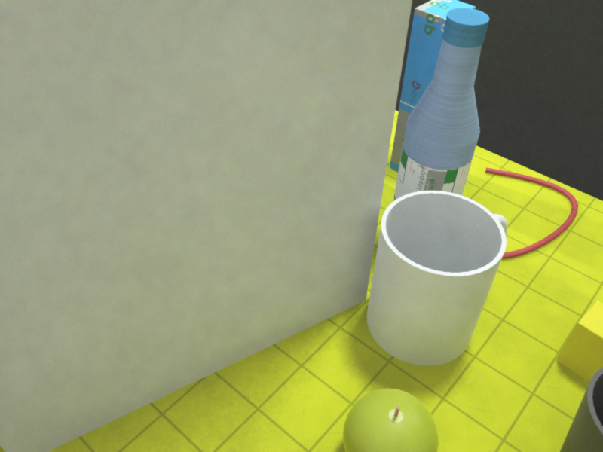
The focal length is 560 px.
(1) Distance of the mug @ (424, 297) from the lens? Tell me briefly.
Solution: Somewhere near 406 millimetres.
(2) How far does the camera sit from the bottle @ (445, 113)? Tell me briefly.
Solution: About 438 millimetres from the camera.
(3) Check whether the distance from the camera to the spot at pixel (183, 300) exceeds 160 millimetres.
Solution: yes
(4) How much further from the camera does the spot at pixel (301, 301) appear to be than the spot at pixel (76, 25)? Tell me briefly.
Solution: Roughly 219 millimetres farther from the camera.
